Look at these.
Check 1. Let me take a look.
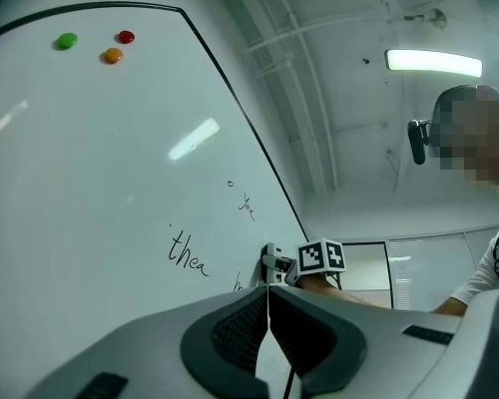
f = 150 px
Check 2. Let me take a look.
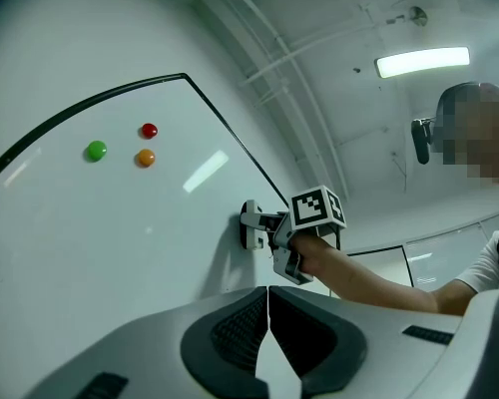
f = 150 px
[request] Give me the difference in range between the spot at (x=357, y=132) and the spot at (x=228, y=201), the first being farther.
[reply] about 1467 mm
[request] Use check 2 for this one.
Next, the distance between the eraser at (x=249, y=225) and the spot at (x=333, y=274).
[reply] about 183 mm
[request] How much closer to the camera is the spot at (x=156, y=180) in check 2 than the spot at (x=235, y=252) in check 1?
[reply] 72 mm
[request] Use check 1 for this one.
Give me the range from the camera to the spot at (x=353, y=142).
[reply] about 1975 mm
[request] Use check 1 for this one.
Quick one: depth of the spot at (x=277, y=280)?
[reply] about 361 mm
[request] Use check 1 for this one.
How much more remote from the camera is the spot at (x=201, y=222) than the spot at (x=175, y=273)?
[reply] about 62 mm
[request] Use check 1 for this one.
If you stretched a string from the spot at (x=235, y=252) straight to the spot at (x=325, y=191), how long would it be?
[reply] about 2509 mm
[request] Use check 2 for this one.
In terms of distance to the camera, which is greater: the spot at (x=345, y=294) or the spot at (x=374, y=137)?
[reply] the spot at (x=374, y=137)
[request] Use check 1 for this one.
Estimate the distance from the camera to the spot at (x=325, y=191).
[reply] about 2425 mm
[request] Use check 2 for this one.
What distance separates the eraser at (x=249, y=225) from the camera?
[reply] about 304 mm
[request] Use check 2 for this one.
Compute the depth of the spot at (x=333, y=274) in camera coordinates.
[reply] about 194 mm
